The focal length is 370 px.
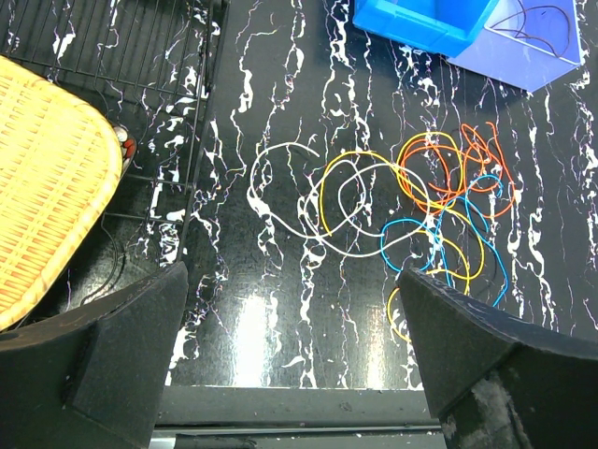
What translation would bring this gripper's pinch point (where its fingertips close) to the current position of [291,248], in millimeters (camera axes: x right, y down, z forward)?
(-8, 2, 230)

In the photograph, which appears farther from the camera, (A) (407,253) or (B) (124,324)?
(A) (407,253)

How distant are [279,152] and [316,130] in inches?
2.12

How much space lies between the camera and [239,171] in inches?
14.81

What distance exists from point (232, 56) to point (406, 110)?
0.225 m

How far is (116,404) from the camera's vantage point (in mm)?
88

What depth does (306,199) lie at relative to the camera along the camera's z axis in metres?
0.394

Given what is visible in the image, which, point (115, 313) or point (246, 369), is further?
point (246, 369)

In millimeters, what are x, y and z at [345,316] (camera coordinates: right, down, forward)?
(47, 94, 385)

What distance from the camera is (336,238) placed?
398 mm

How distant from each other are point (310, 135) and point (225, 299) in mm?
202

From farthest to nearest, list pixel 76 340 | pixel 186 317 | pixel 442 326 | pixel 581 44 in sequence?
pixel 581 44 > pixel 186 317 > pixel 442 326 > pixel 76 340

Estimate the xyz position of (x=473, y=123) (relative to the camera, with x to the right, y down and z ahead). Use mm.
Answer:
(239, -145, 500)

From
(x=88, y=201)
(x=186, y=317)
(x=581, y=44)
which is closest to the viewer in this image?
(x=88, y=201)

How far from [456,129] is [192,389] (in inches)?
17.53

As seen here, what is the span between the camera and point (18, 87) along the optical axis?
0.903 feet

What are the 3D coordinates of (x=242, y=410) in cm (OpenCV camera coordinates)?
(-5.5, 17.4, 34.5)

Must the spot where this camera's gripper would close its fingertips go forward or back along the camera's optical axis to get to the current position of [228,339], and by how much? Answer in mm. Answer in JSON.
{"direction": "forward", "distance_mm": 193}

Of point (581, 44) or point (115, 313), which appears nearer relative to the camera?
point (115, 313)

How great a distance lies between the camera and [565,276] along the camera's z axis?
0.504 meters

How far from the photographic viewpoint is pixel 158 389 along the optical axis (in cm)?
11.5

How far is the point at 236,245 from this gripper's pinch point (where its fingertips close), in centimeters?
22.0

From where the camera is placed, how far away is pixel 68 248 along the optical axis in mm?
262

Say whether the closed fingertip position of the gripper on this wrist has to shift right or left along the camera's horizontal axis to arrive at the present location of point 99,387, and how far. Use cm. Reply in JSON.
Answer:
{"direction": "left", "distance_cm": 4.2}

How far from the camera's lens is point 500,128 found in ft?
1.696

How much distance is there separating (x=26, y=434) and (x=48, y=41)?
394mm

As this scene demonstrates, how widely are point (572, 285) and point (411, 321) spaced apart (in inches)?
19.79
